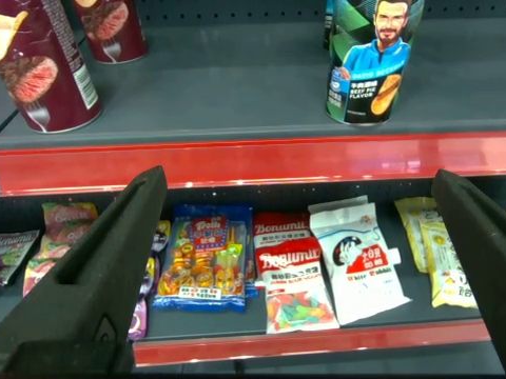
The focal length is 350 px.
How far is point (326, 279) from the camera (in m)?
0.645
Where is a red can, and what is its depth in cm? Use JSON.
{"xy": [109, 16], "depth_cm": 38.3}
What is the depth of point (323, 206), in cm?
72.3
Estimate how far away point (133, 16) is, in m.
0.403
